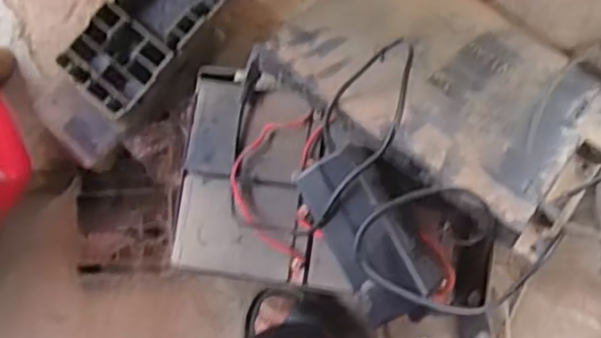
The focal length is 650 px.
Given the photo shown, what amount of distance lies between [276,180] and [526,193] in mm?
264

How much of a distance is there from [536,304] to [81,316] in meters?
0.56

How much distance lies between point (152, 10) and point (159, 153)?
0.17 metres

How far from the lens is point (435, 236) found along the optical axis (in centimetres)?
64.1

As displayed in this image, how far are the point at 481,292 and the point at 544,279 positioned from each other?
102mm

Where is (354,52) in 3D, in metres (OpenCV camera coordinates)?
(0.058, -0.122, 0.672)

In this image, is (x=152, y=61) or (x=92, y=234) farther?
(x=92, y=234)

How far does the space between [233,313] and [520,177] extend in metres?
0.41

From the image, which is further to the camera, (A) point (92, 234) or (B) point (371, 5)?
(A) point (92, 234)

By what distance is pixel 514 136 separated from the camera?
60.7 centimetres

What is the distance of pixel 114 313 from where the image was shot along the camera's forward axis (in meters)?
0.90

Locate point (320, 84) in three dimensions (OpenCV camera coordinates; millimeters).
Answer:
(23, -84, 649)

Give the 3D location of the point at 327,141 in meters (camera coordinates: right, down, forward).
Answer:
(0.031, -0.029, 0.673)

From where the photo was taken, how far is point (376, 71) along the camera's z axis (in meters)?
0.64

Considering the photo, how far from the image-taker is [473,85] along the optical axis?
62.8cm

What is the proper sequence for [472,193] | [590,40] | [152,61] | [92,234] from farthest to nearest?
[92,234] > [152,61] > [590,40] > [472,193]

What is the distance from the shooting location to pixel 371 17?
27.15 inches

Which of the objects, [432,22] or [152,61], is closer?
[432,22]

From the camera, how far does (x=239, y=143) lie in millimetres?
723

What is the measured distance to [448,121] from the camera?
616 mm

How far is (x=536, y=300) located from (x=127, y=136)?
510 millimetres

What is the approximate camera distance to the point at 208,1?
785mm

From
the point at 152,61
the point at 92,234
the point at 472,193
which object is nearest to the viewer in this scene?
the point at 472,193
